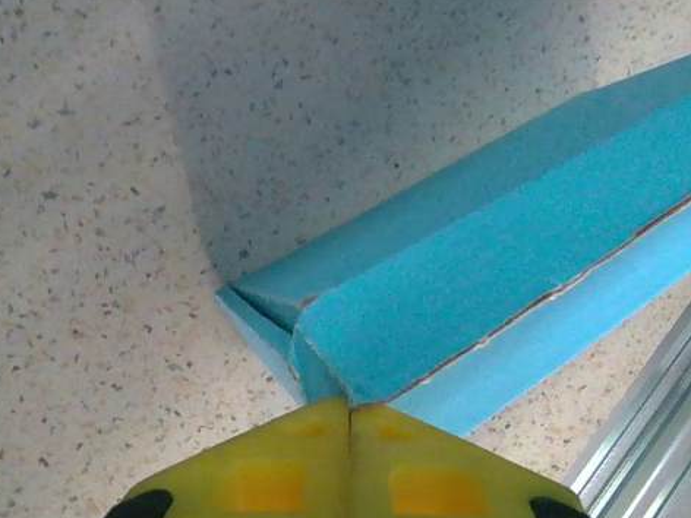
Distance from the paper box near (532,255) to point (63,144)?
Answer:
17.5 centimeters
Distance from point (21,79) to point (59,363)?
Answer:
10.4 centimeters
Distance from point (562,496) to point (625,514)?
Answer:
28.2 centimeters
